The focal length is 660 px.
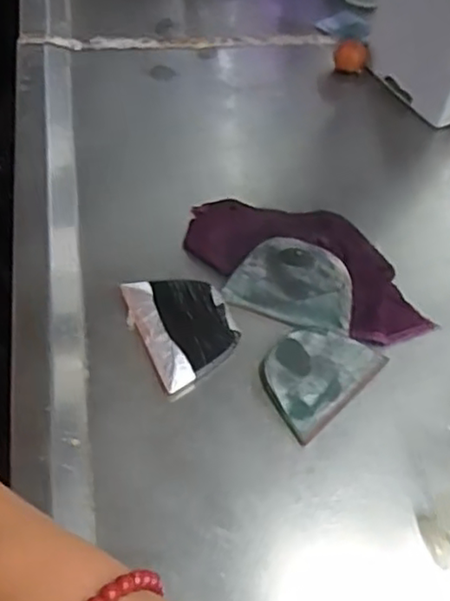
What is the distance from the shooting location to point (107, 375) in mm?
413

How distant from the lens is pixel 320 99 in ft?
1.985

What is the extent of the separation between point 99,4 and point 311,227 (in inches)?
16.99

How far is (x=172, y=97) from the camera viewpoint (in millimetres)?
622

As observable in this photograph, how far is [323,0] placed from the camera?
0.703m

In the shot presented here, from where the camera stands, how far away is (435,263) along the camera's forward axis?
494 millimetres

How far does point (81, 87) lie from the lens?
2.091 ft

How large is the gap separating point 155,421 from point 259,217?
0.170m

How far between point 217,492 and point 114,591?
12.7 centimetres

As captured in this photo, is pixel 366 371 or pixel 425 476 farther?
pixel 366 371

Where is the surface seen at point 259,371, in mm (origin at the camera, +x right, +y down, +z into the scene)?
(22, 46, 418)

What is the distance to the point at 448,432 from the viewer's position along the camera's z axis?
405mm

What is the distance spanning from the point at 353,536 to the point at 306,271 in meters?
0.172

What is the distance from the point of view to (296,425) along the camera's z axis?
0.394m

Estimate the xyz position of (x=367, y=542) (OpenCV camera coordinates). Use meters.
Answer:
(0.080, 0.137, 0.363)

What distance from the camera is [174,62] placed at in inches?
24.15

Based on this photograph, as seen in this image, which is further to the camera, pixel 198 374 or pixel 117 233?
pixel 117 233

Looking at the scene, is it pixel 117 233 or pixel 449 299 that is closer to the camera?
pixel 449 299

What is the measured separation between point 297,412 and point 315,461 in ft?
0.105

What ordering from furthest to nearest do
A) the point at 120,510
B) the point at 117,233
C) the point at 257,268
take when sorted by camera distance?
the point at 117,233, the point at 257,268, the point at 120,510

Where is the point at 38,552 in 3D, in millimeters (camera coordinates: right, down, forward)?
(-75, 102, 264)

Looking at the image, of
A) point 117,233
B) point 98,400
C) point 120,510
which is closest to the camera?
point 120,510
